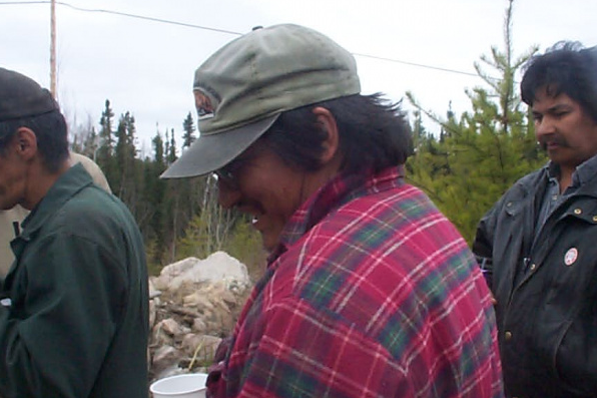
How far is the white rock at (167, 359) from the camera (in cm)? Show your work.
Edges: (161, 345), (161, 373)
True span ≈ 28.7 cm
Apparent span = 373 - 345 = 28 px
Focal length ≈ 600 px
Depth = focal length * true span / apparent span = 600 * 28.7 / 28 = 615.0 cm
